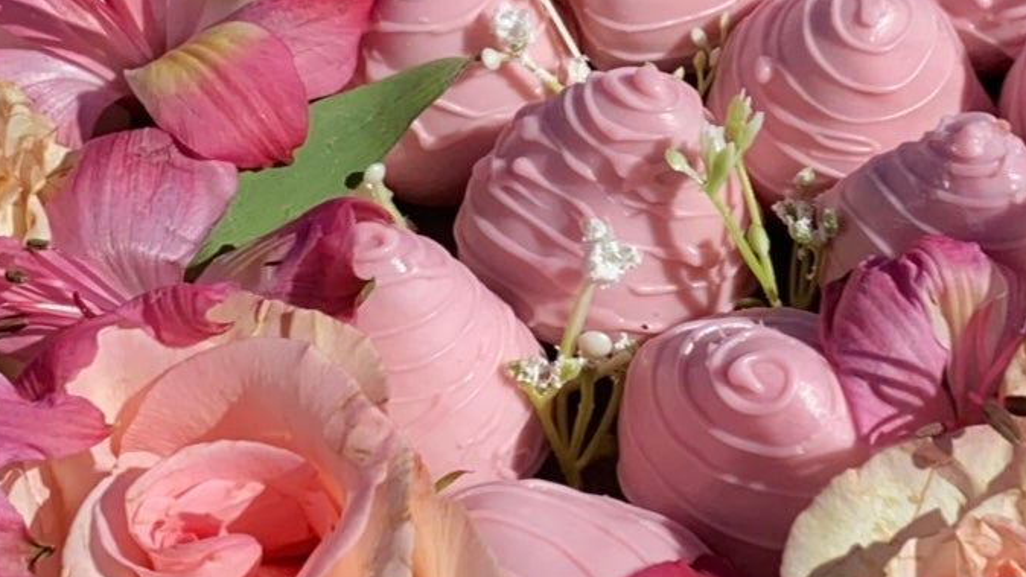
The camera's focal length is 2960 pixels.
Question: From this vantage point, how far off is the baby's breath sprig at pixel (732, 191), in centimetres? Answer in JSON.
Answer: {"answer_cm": 43.3}

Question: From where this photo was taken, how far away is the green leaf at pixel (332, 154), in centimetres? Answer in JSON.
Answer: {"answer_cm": 43.1}

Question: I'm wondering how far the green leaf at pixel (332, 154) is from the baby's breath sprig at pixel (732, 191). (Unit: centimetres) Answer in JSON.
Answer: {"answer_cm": 5.9}

